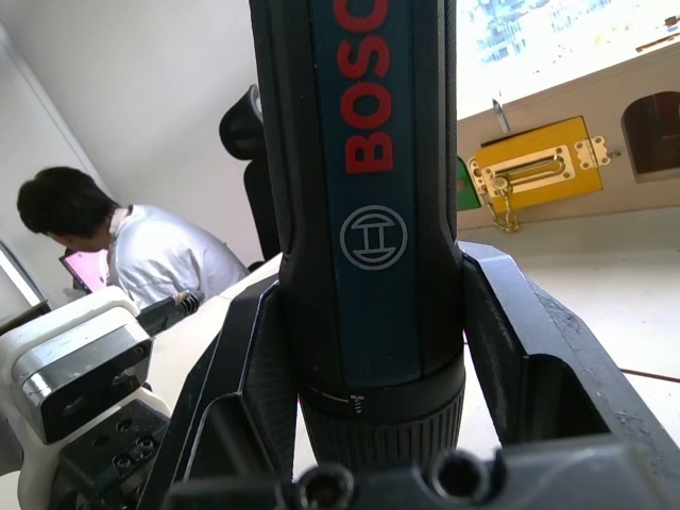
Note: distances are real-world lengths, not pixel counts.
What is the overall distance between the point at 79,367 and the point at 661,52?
394 millimetres

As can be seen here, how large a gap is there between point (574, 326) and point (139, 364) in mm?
165

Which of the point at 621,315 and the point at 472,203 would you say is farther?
the point at 472,203

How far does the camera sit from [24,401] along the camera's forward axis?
0.452ft

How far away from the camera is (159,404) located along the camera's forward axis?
19.9 cm

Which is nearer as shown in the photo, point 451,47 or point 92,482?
point 451,47

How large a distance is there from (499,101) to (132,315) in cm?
34.9

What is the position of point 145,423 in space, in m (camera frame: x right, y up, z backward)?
(-0.087, -0.075, -0.182)

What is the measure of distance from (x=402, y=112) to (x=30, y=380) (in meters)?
0.147

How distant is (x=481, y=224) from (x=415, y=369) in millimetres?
415

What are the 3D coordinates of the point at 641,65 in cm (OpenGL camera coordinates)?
(22.0, 13.8, -30.1)

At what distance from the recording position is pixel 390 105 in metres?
0.064

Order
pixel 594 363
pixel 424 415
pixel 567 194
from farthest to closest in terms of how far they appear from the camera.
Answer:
pixel 567 194 → pixel 424 415 → pixel 594 363

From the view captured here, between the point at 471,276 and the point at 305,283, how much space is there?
0.031 meters

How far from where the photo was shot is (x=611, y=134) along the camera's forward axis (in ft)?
1.113

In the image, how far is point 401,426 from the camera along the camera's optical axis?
0.083 metres

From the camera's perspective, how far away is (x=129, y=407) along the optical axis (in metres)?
0.183

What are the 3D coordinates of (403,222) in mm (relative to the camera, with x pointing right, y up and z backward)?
(10, 5, -70)

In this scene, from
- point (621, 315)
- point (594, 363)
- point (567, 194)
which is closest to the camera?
point (594, 363)

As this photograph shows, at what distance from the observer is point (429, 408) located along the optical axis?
8.3 cm

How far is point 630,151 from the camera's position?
0.339 metres

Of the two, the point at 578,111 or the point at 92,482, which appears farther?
the point at 578,111

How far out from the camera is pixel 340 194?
0.068 m
